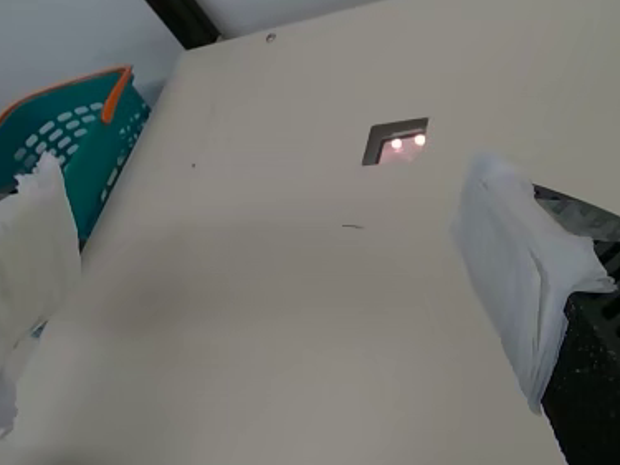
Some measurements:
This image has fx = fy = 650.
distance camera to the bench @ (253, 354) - 23 inches
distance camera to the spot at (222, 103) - 32 inches
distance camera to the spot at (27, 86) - 47 inches
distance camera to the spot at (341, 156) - 26 inches
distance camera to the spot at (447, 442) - 18 inches
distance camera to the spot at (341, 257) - 23 inches
